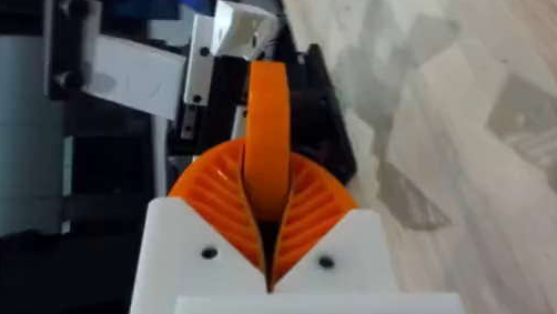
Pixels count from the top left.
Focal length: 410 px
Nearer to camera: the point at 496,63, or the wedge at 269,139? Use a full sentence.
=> Of the wedge at 269,139 and the point at 496,63, the one nearer the lens is the wedge at 269,139.
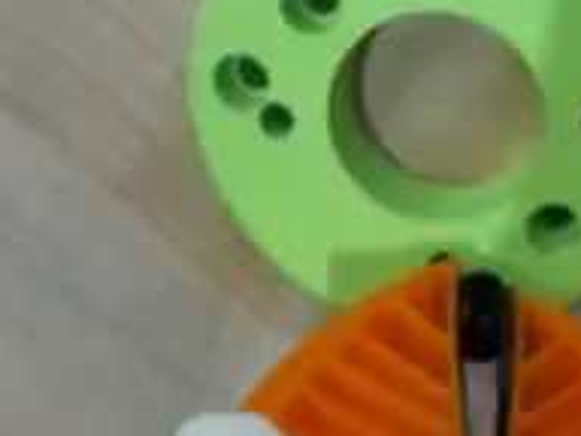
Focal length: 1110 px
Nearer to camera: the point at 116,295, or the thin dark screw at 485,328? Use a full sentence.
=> Of the thin dark screw at 485,328 and the point at 116,295, the one nearer the lens is the thin dark screw at 485,328.
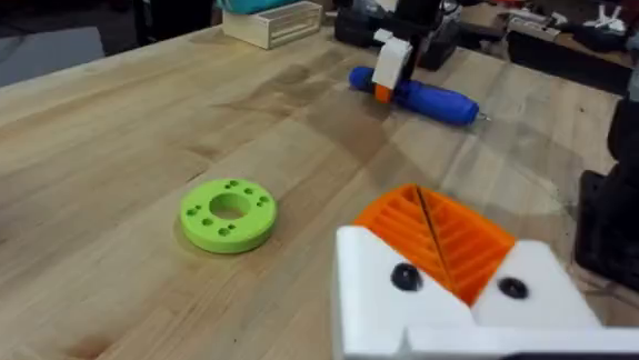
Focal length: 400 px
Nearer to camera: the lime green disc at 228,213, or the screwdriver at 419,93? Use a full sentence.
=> Of the screwdriver at 419,93 and the lime green disc at 228,213, the one nearer the lens is the lime green disc.
